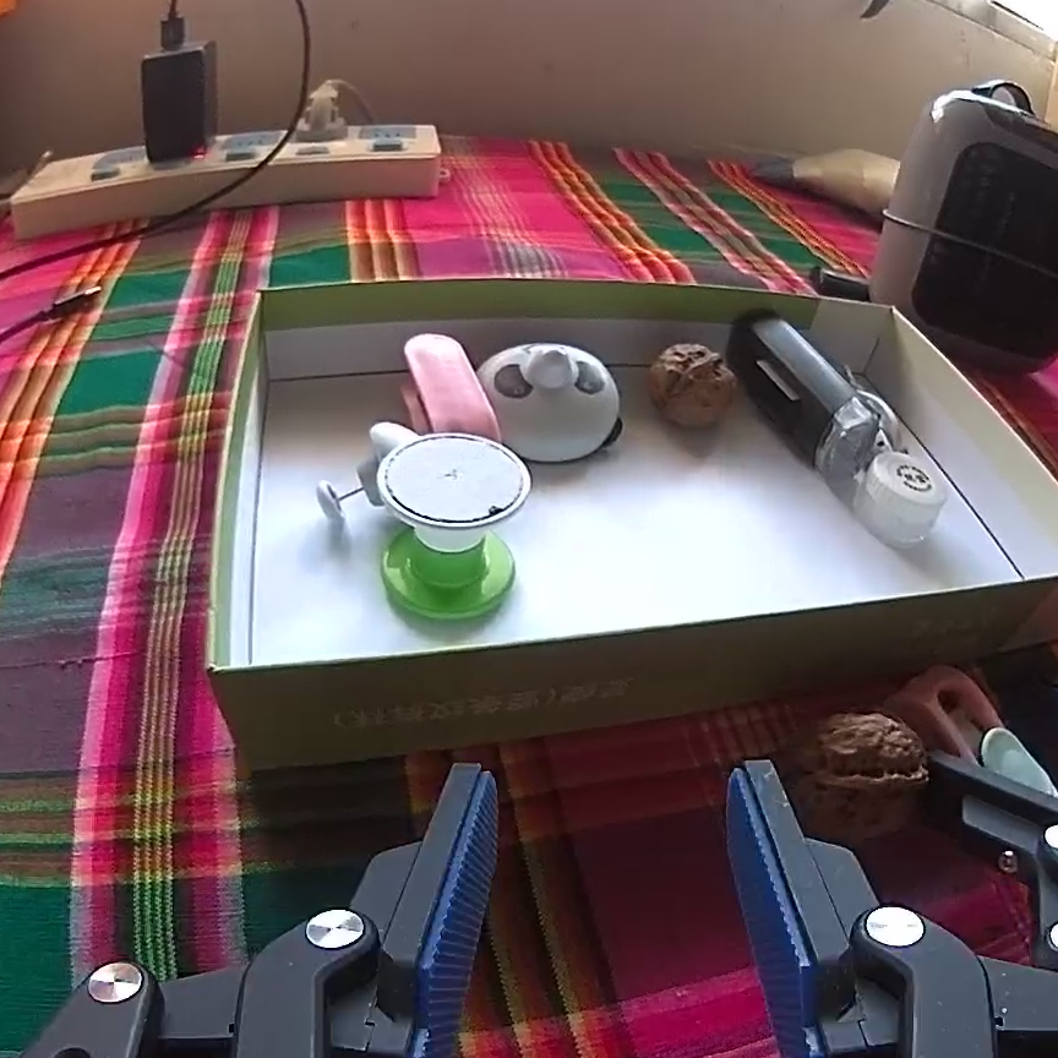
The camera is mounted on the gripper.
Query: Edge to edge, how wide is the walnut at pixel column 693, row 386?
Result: Maybe 2.9 cm.
